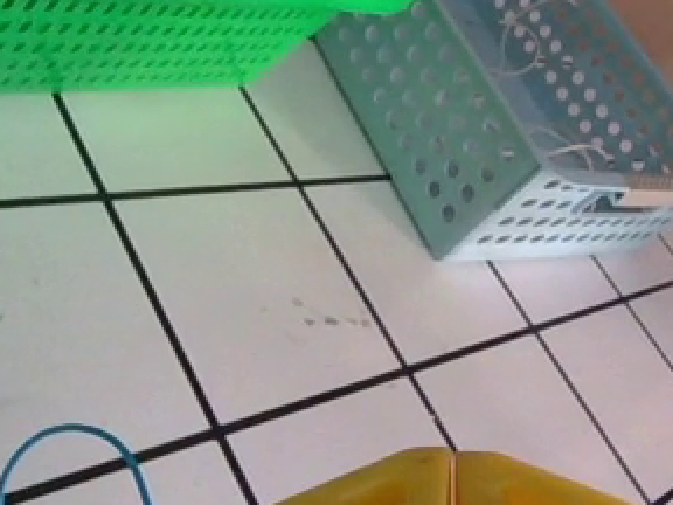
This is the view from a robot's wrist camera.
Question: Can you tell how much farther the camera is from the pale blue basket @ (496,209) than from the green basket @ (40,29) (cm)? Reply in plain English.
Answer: About 10.6 cm.

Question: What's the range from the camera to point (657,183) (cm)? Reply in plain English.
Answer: 45.3 cm or so.

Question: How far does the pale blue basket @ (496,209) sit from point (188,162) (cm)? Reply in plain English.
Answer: 13.8 cm or so.

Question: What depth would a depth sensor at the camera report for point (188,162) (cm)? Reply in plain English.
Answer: Close to 39.4 cm.

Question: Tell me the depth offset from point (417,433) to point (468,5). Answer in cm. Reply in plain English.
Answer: It's 28.4 cm farther away.

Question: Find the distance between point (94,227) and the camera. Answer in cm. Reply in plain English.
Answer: About 34.6 cm from the camera.

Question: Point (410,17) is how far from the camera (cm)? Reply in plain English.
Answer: Point (410,17) sits about 44.9 cm away.

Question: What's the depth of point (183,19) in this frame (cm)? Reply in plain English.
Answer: Estimated at 34.4 cm.

